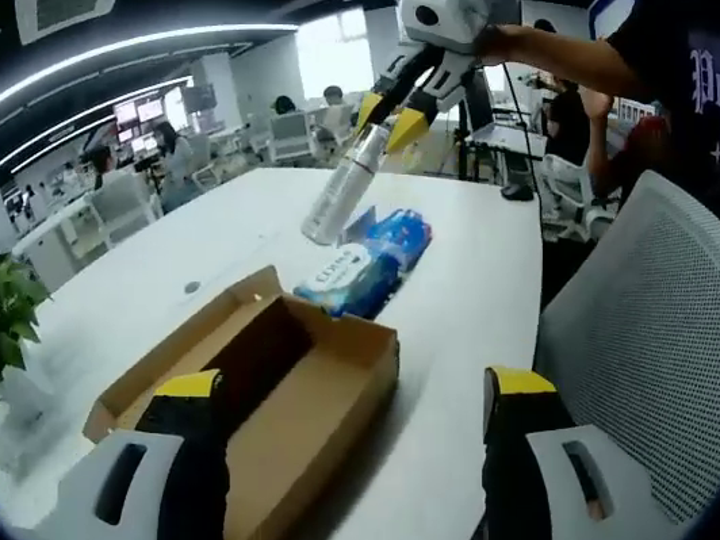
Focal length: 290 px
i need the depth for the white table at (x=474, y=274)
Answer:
Around 46.6 centimetres
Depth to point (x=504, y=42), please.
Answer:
Around 20.6 centimetres
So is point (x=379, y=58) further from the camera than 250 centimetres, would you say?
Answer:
Yes
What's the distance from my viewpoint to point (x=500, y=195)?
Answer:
Around 71.1 centimetres
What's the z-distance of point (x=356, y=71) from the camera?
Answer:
Around 441.7 centimetres
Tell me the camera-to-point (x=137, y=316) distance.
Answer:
Around 45.4 centimetres
